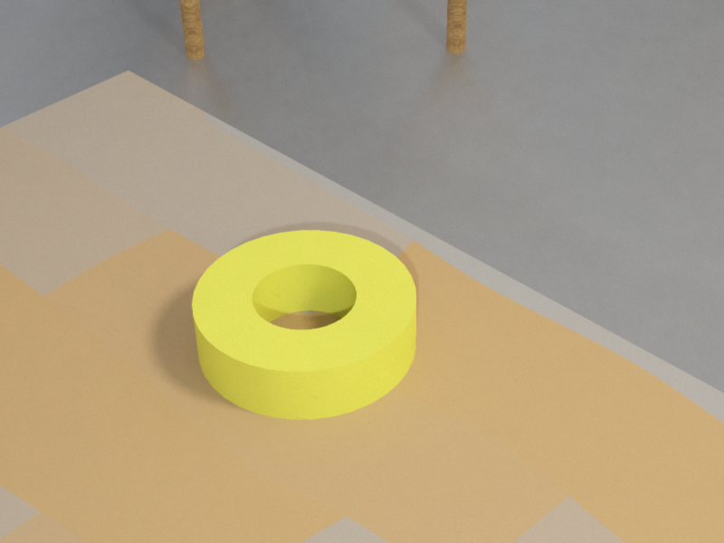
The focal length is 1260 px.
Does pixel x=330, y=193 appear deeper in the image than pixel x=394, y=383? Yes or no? yes
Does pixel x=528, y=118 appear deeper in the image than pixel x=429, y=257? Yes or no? yes
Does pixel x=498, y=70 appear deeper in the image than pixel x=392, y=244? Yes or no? yes
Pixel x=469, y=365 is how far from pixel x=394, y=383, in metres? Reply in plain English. Around 0.025 m, point to point.
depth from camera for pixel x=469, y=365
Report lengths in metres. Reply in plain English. That's 0.388 m.
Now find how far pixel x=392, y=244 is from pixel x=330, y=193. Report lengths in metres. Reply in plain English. That's roughly 0.039 m.
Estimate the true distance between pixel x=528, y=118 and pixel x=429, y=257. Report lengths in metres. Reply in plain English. My estimate is 1.287 m.
